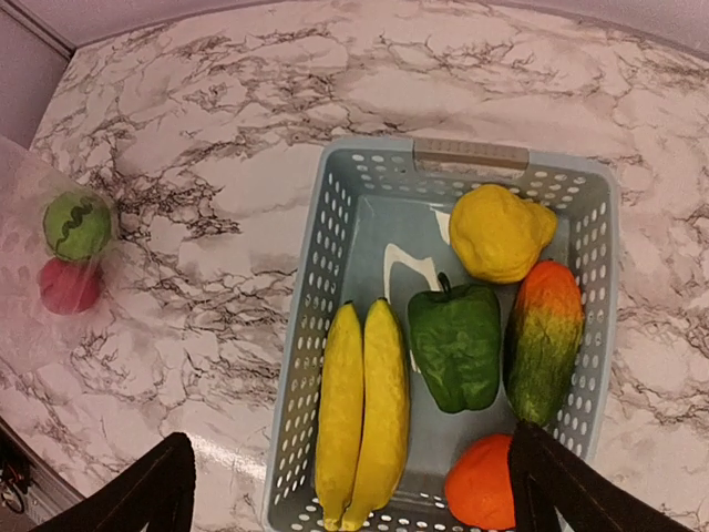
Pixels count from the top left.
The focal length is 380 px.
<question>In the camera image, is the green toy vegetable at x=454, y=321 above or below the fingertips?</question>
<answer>In the camera image, the green toy vegetable at x=454, y=321 is above the fingertips.</answer>
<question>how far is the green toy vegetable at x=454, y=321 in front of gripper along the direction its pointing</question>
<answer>Roughly 13.4 cm ahead of the tips.</answer>
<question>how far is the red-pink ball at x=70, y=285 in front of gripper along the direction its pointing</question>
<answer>Roughly 23.3 cm ahead of the tips.</answer>
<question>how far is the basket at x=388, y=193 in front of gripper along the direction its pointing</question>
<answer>Roughly 25.6 cm ahead of the tips.</answer>
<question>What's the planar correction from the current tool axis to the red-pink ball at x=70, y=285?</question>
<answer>Go 29.5 cm left and 8.2 cm down.</answer>
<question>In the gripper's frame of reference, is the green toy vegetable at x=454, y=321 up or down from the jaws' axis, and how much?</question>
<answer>You'd move 5.0 cm down.</answer>
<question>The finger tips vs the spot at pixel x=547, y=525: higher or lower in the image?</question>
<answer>The finger tips are higher in the image.</answer>
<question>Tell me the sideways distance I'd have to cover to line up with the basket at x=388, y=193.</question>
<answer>Roughly 3.7 cm right for the basket at x=388, y=193.</answer>
